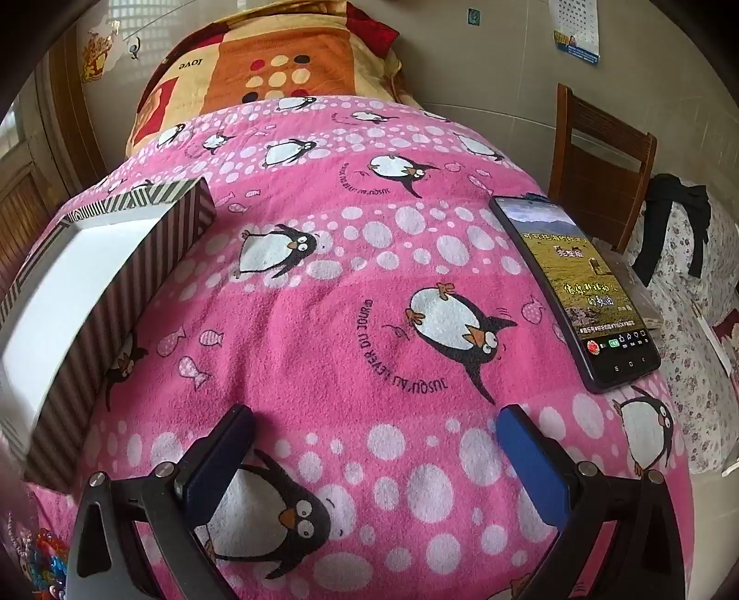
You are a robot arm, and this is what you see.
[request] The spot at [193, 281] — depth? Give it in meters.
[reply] roughly 0.147 meters
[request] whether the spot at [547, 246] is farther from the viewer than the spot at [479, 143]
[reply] no
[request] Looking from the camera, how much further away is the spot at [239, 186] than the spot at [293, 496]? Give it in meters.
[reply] roughly 0.121 meters
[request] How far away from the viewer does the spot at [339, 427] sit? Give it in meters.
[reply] roughly 0.102 meters
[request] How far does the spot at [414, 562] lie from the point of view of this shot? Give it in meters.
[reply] roughly 0.072 meters
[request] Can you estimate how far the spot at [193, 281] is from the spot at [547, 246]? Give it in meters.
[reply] roughly 0.226 meters
